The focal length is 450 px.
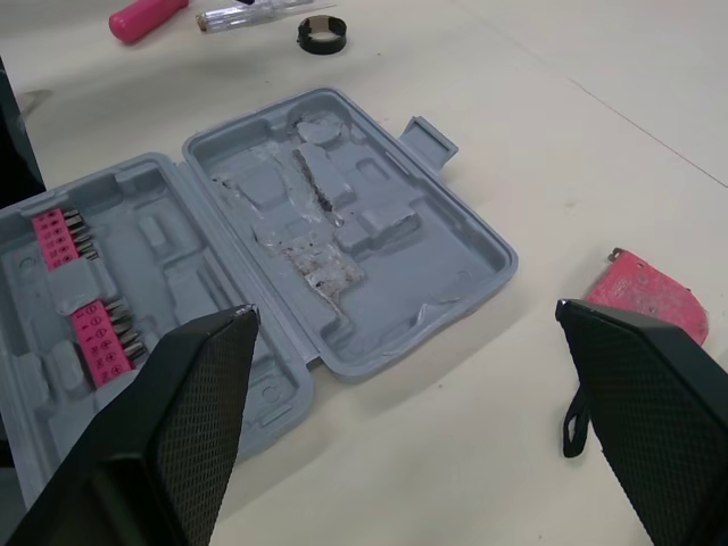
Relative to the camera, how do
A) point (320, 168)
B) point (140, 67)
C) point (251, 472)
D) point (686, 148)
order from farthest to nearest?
point (140, 67)
point (686, 148)
point (320, 168)
point (251, 472)

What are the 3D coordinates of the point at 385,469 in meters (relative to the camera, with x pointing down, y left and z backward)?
(0.086, -0.008, -0.196)

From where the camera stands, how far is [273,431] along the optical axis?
185mm

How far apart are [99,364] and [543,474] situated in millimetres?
210

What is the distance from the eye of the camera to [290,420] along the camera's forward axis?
18.8cm

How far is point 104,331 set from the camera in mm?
216

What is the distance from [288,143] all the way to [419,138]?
0.091 metres

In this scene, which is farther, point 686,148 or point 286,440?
point 686,148

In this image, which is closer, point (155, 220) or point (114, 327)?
point (114, 327)

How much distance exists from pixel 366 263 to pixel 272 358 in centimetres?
7.6

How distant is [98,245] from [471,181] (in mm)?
236

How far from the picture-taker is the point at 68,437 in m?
0.195

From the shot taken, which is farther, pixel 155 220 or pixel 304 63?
pixel 304 63

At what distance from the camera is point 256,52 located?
0.387 metres

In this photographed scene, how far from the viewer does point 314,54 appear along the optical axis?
0.387 metres

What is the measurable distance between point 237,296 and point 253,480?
89mm

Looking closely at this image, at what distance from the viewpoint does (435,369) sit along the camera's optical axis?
223 millimetres

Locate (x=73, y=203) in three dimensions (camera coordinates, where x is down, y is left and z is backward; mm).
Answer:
(-42, 177, -268)

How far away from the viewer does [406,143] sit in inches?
11.34

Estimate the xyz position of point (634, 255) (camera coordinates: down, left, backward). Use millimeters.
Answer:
(-10, -151, -250)

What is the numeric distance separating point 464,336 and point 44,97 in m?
0.368

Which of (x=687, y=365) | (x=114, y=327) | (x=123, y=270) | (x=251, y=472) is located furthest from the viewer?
(x=123, y=270)

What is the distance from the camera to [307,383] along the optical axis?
199 mm
